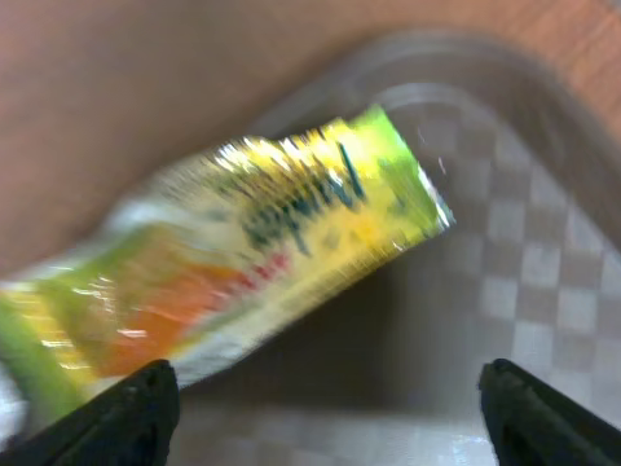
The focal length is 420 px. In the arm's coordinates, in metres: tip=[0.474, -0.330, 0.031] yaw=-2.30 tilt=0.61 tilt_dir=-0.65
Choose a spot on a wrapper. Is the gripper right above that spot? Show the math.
Wrapper: at (260, 224)
Where the gripper would land: (330, 362)
Offset right in the image ≈ -0.019 m
Offset up in the image ≈ 0.038 m
Image right, in the arm's axes = (cos(yaw), sin(yaw)) = (cos(-2.30), sin(-2.30)) = (-0.666, -0.746)
Image up, in the arm's axes = (-sin(yaw), cos(yaw)) = (0.746, -0.666)
Move = offset right · image right + offset up · image up = -0.019 · (-0.666, -0.746) + 0.038 · (0.746, -0.666) = (0.041, -0.011) m
New position = tip + move = (0.474, -0.330) + (0.041, -0.011) = (0.515, -0.341) m
Length of the move = √(0.041² + (-0.011)²) = 0.042 m
Lined up (within 0.02 m)? 0.042 ≥ 0.02, so no
